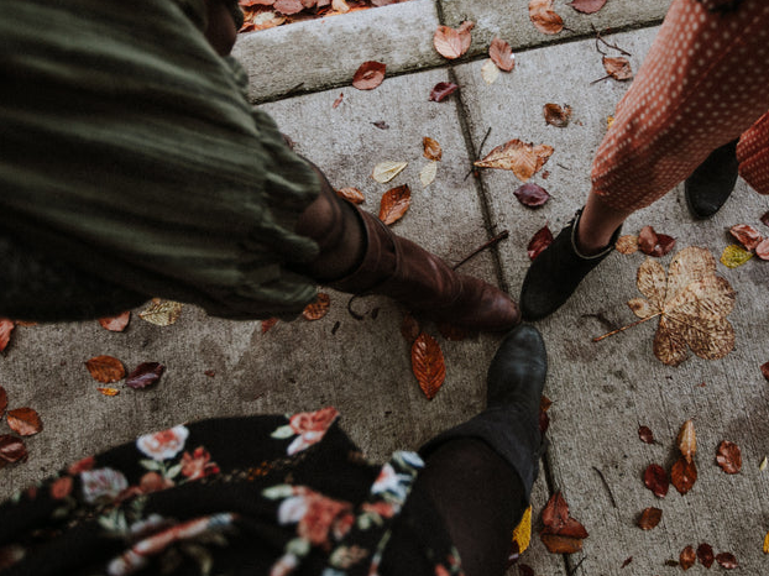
Question: check: width of the black ankle boot near (511, 406) < 20 centimeters? Reply YES or NO.
Answer: YES.

Question: What would you say the width of the wet leaf near (688, 305) is, in cm? A rough figure will do.
Answer: That'd be about 18 centimeters.

Question: Find the distance between the fallen leaf near (518, 158) and the wet leaf near (688, 305). Use cm. A rough figure will do.
Answer: ~40 centimeters

Question: Would you say the brown leather boot near (424, 282) is wider than 20 centimeters? Reply YES or NO.
Answer: NO.

Question: What does the fallen leaf near (518, 158) measure across, in cm? A rough figure will do.
Answer: Roughly 8 centimeters.

